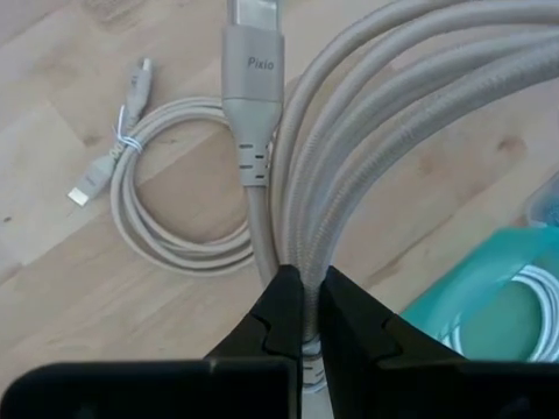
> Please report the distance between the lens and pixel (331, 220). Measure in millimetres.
95 millimetres
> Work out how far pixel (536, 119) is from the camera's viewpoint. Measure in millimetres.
367 millimetres
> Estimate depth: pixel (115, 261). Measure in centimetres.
30.9 centimetres
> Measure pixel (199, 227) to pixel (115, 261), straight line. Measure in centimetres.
7.4 centimetres
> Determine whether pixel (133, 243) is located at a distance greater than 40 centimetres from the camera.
no
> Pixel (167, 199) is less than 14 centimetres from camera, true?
no
